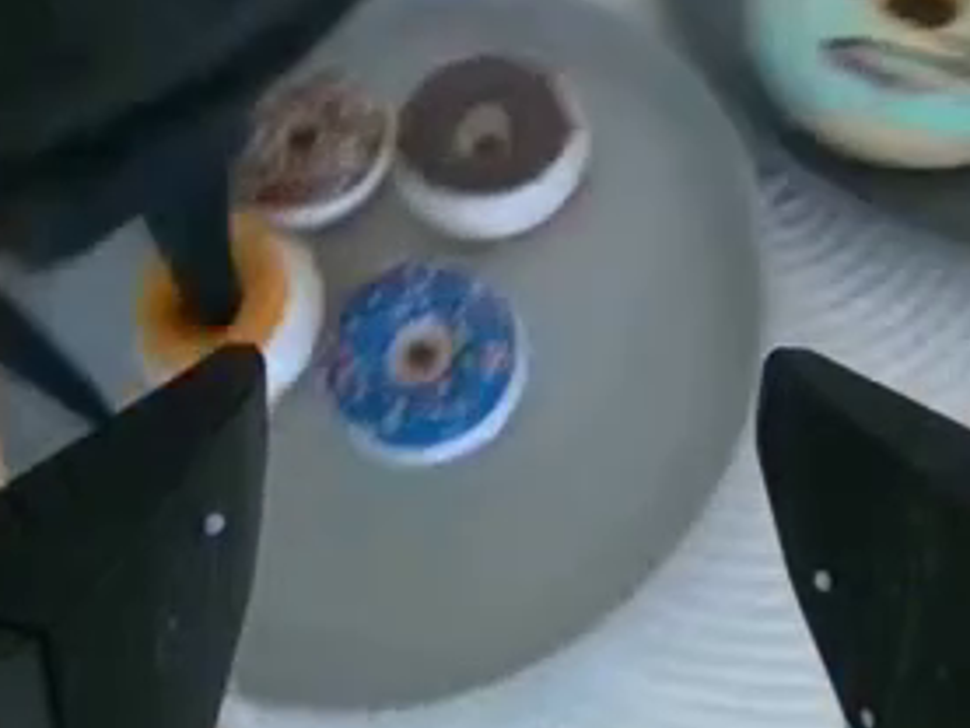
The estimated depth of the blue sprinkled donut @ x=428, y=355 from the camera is 26.9 cm.
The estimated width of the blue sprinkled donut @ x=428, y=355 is 4.5 cm.
